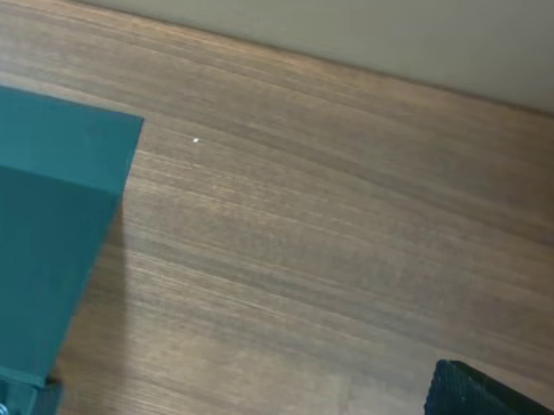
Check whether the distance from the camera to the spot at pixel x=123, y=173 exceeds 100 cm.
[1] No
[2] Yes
[1]
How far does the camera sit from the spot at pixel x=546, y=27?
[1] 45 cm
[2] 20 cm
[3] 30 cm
[1]
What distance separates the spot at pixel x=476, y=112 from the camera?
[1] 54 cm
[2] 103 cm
[1]
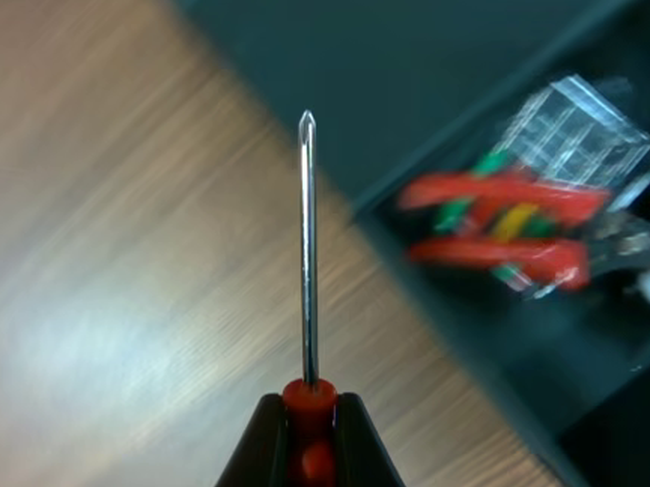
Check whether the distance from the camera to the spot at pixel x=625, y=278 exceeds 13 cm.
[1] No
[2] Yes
[2]
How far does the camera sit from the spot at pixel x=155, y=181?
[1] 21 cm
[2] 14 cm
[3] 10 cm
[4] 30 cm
[4]
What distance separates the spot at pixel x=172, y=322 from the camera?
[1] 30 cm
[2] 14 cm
[1]
